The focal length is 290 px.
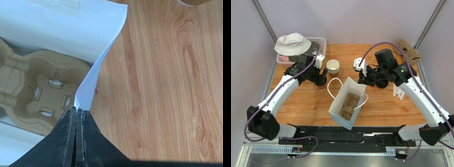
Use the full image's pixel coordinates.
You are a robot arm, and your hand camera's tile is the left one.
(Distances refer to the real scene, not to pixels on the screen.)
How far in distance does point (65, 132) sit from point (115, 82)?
335mm

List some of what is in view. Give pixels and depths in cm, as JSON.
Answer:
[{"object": "cardboard cup carrier", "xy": [5, 79], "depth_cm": 34.1}]

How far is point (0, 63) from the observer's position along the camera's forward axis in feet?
1.180

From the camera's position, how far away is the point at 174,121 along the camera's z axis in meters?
0.459

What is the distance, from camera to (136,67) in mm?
450

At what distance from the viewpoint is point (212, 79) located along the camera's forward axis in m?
0.476

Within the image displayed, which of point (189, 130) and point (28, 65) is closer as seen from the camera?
point (28, 65)

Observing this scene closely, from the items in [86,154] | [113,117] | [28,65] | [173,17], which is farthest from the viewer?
[173,17]

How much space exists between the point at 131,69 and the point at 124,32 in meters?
0.058

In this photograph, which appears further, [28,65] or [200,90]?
[200,90]

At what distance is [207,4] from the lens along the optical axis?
48.0 cm

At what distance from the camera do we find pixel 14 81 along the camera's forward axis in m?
0.342

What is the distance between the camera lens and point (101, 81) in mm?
438

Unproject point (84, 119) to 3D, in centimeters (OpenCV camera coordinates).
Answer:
(-1.2, 1.6, 12.7)

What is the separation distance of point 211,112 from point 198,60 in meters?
0.084

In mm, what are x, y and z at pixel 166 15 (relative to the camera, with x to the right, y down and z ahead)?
(84, -107, 464)

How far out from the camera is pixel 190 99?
46.6 centimetres

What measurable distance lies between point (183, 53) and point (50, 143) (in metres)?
0.400
